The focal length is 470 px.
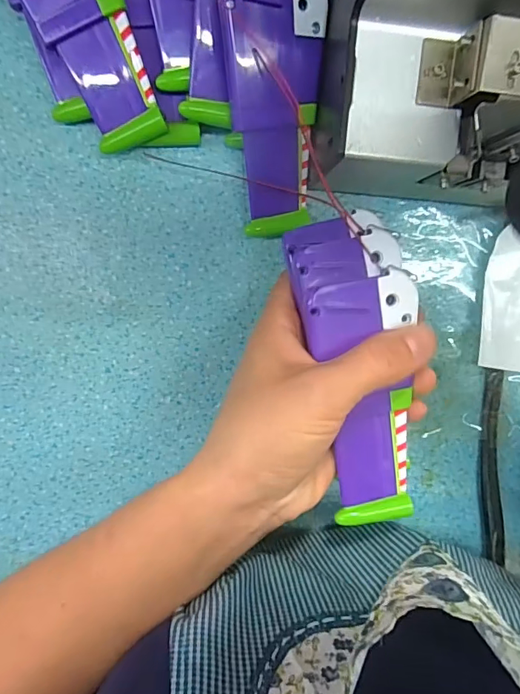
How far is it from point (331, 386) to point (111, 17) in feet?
0.675

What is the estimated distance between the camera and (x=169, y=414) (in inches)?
11.32

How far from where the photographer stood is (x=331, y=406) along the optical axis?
0.185m

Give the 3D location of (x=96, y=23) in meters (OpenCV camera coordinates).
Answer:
(-0.079, -0.157, 0.226)

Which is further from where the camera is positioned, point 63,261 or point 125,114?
point 63,261

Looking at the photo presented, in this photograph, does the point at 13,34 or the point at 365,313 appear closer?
the point at 365,313

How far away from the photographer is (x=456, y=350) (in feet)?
0.968

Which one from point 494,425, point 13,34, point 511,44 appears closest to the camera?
point 511,44

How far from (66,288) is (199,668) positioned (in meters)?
0.202

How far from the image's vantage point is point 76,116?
25.2 cm

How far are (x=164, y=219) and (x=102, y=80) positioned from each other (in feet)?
0.243

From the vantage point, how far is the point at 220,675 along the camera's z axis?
18.3 cm

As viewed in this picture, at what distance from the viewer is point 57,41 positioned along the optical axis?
0.755 feet

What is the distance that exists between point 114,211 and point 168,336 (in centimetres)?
7.8

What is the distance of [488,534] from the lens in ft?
1.015

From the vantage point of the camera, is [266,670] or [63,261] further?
[63,261]

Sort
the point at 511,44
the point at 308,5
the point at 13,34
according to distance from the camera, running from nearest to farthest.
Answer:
the point at 511,44 < the point at 308,5 < the point at 13,34

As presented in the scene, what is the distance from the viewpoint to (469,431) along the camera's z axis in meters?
0.307

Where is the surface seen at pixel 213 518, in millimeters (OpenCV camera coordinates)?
(-20, 75, 203)

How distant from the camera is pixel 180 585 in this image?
220 millimetres

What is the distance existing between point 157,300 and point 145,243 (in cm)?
3.4

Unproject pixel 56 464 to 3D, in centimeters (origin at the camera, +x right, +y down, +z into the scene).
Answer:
(-12.5, 7.2, 28.7)
